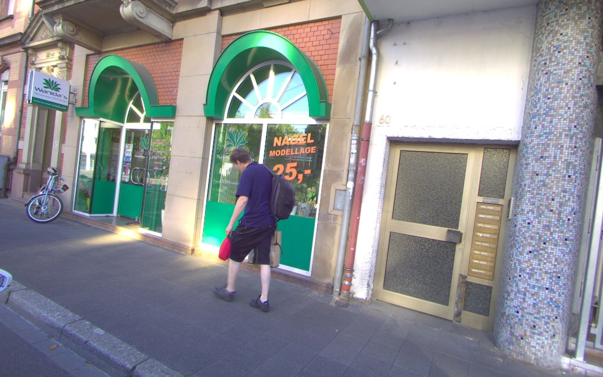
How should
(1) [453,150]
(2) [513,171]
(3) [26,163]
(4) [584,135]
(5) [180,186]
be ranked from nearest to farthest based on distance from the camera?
(4) [584,135] < (2) [513,171] < (1) [453,150] < (5) [180,186] < (3) [26,163]

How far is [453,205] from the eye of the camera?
13.2 feet

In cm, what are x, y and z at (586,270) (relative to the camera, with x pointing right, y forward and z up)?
(293, 320, -73)

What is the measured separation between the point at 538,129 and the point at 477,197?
1.03 meters

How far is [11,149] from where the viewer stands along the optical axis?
31.6ft

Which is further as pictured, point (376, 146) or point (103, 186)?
point (103, 186)

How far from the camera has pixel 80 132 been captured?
7576mm

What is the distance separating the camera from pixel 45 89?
7.06 meters

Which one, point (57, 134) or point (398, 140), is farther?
point (57, 134)

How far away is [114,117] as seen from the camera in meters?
7.51

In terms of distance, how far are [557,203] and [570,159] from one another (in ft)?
1.36

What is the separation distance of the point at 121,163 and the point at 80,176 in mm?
1035

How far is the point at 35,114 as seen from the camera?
8944mm

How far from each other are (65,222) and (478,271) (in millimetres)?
8275

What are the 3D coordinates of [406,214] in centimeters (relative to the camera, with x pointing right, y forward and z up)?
(143, 428, -23)

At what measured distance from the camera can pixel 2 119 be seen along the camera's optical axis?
36.0 ft

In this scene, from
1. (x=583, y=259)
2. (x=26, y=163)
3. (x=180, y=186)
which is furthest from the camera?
(x=26, y=163)

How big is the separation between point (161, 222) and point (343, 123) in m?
4.60

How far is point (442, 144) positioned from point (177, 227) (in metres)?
4.65

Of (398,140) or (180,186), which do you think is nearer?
(398,140)

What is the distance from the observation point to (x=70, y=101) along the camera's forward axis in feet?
25.3

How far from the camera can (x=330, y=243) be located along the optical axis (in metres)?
4.44

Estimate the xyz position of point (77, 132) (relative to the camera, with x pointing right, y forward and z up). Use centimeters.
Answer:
(-551, 757, 151)
